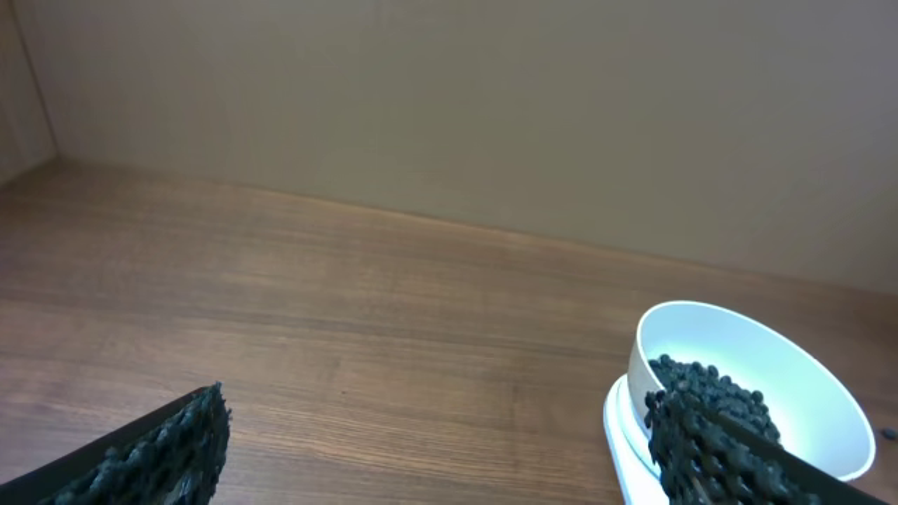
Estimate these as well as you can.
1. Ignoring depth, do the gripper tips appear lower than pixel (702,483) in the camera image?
no
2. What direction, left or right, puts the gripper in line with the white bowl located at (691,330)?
right
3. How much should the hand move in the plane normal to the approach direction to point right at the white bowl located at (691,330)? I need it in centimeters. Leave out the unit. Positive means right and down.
(22.2, 17.5)
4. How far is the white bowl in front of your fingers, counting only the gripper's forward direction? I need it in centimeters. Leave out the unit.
27.4
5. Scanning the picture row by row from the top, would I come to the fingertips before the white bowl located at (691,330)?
no
